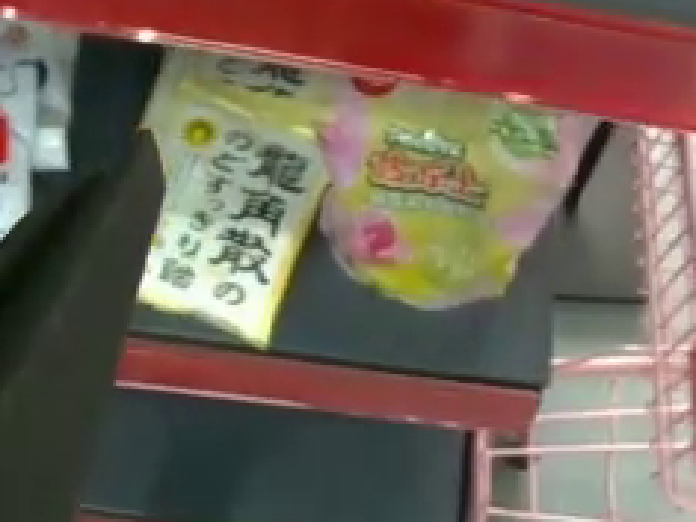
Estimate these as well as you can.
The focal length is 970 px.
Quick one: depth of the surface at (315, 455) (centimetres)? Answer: 106.0 cm.
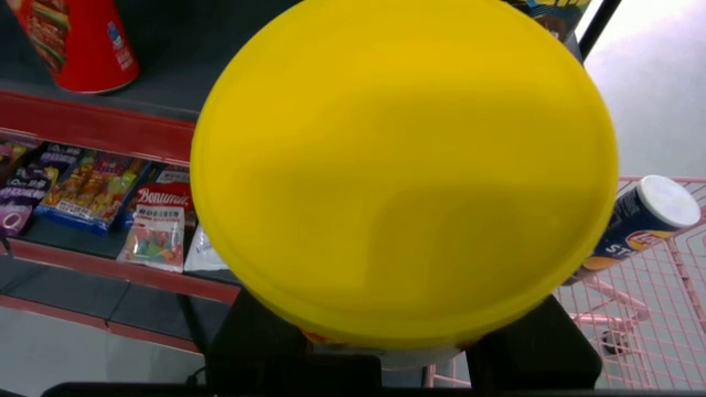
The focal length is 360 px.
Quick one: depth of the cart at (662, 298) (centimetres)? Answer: 112.9 cm.
